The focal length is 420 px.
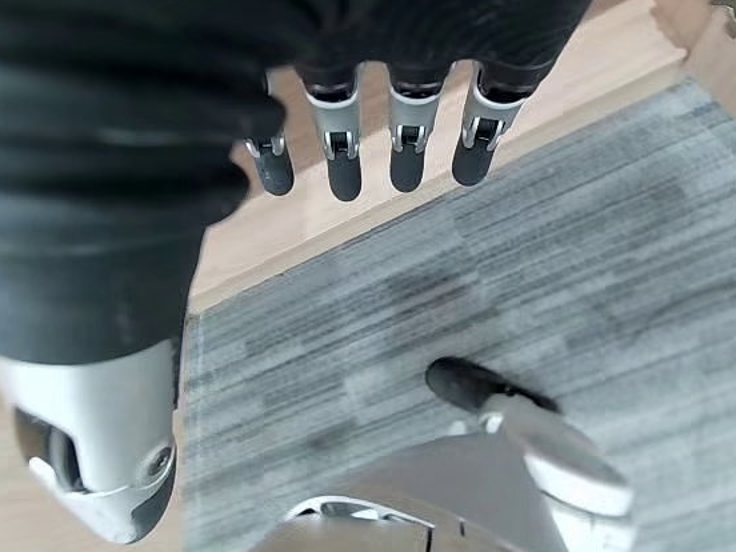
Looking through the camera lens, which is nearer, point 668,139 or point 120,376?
point 120,376

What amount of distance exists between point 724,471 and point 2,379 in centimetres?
68.7

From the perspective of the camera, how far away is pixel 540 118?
1.909 feet

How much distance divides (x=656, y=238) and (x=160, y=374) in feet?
2.136

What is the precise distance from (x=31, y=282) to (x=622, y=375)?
636mm

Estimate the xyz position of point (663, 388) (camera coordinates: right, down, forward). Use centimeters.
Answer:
(35.9, 13.8, 54.6)

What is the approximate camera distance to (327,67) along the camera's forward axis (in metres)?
0.087

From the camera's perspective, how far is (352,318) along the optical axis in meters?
0.657

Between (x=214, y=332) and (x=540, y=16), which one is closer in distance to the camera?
(x=540, y=16)

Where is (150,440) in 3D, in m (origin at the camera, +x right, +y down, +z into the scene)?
(-0.044, 0.033, 0.081)

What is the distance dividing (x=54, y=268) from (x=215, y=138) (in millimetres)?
27

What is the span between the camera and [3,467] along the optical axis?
0.374 meters

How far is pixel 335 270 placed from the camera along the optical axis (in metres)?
0.679

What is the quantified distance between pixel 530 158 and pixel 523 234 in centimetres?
11.3

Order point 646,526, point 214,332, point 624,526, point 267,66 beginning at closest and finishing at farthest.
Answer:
point 267,66 → point 624,526 → point 646,526 → point 214,332

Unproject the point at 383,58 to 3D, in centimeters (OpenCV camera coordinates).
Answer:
(0.3, -4.1, 8.1)

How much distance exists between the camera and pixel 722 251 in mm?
558

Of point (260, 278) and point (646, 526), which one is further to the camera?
point (260, 278)

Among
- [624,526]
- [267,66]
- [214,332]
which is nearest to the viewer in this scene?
[267,66]

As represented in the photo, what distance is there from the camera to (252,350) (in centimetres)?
68.9

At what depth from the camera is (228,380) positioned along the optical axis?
0.690m

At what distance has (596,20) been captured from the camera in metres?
0.582

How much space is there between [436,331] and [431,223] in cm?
16.5
